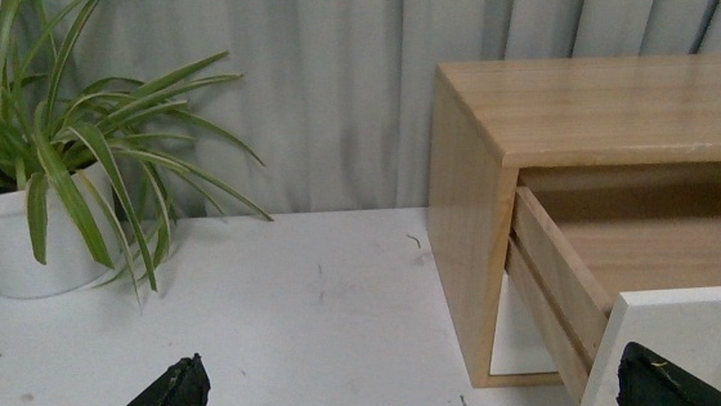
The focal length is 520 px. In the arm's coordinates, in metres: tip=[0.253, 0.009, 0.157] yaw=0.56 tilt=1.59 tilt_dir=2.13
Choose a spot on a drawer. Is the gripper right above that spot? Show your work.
Drawer: pixel (699, 316)
Spot straight below the gripper: below the image
Offset right in the image ~ 0.138 m
Offset up in the image ~ 0.092 m
Image right, in the arm's axes = (cos(yaw), sin(yaw)) = (cos(0.56), sin(0.56)) = (0.847, 0.531)
Image up, in the arm's axes = (-sin(yaw), cos(yaw)) = (-0.531, 0.847)
Move = offset right * image right + offset up * image up = 0.138 * (0.847, 0.531) + 0.092 * (-0.531, 0.847) = (0.068, 0.151) m
Target = tip + move = (0.253, 0.009) + (0.068, 0.151) = (0.321, 0.160) m
Length of the move = sqrt(0.068**2 + 0.151**2) = 0.166 m
Lined up (within 0.02 m)? 0.166 >= 0.02, so no
